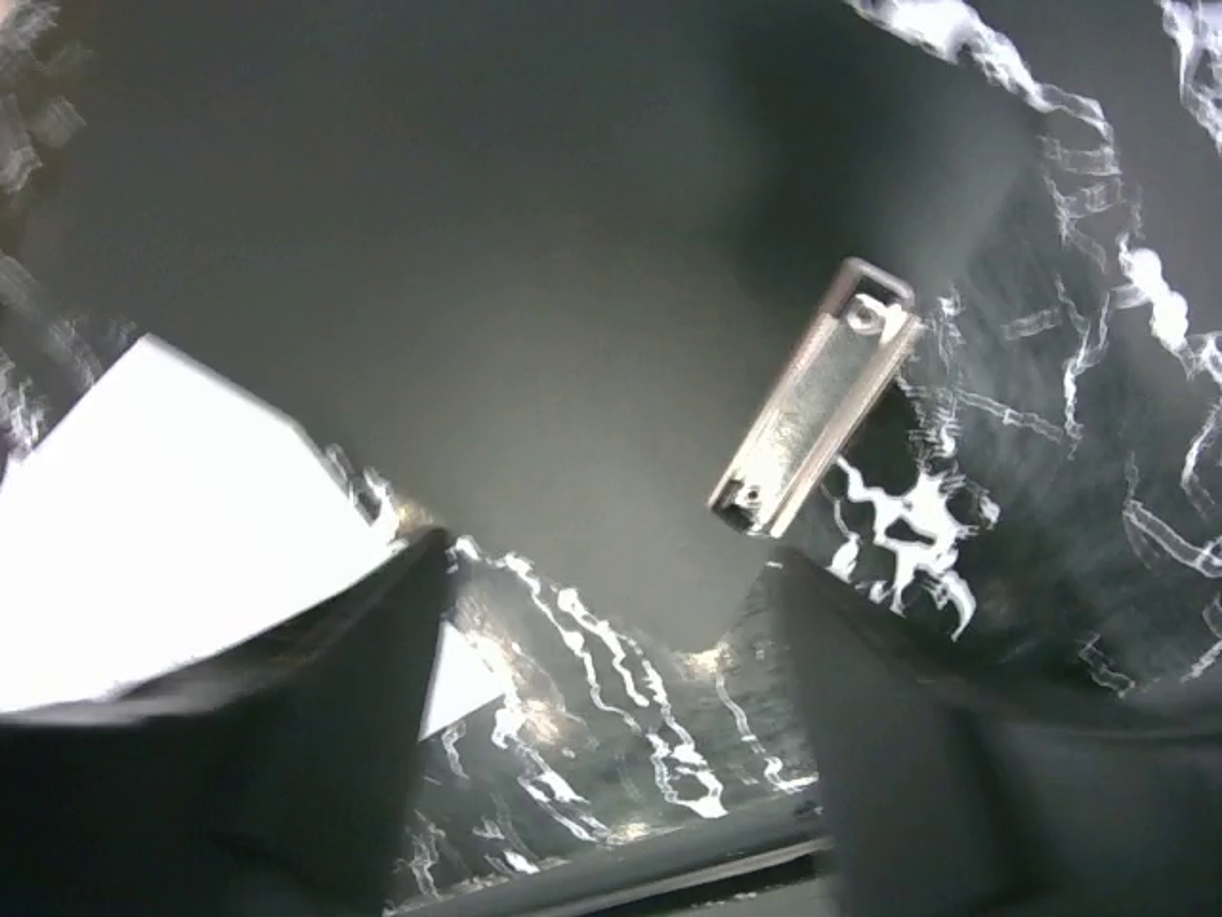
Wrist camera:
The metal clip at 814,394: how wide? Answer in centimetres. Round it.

Roughly 3 centimetres

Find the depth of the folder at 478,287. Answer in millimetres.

Roughly 266 millimetres

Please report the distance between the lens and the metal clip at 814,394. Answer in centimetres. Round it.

Roughly 25 centimetres

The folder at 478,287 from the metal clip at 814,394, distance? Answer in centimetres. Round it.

Roughly 12 centimetres

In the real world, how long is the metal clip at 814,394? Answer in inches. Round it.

Roughly 4 inches

